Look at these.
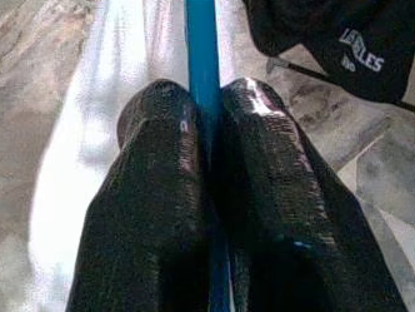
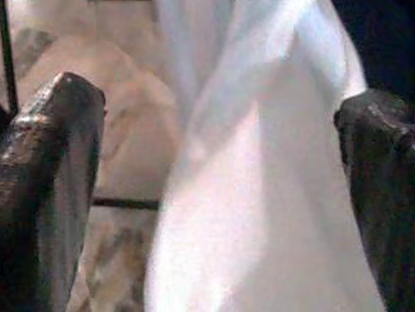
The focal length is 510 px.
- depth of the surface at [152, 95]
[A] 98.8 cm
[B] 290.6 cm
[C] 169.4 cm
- [A]
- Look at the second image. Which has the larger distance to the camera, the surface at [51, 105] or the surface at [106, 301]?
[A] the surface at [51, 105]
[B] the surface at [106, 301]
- [B]
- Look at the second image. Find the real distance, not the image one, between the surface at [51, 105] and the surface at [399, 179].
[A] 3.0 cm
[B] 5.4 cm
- [B]
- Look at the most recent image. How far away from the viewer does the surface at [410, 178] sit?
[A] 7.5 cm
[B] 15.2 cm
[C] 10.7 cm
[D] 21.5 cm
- [A]
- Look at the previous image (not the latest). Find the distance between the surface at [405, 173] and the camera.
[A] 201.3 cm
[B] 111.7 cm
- [B]
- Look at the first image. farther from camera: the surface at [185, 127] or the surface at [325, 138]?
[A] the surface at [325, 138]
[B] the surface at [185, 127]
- [A]
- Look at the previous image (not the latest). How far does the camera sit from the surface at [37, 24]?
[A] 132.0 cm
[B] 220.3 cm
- [A]
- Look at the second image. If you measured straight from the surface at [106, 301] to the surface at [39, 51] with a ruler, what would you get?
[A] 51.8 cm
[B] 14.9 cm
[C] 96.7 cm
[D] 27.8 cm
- [A]
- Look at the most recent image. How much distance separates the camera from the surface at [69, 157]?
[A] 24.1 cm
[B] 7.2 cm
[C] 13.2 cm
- [B]
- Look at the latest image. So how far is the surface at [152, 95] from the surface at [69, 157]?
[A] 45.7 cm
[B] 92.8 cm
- [B]
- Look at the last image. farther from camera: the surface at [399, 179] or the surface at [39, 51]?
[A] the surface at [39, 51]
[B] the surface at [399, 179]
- [A]
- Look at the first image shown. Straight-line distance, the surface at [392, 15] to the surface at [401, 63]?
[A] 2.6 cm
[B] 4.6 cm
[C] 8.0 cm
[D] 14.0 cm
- [C]
